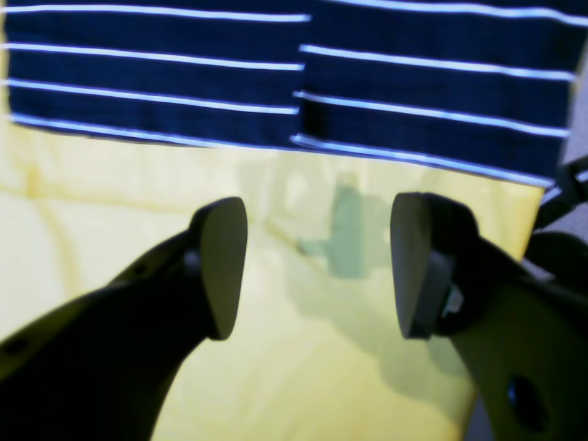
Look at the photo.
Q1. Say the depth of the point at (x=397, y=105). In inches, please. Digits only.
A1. 7.5

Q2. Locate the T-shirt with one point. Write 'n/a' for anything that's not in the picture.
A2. (x=296, y=79)

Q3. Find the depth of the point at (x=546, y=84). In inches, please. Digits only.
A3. 6.6

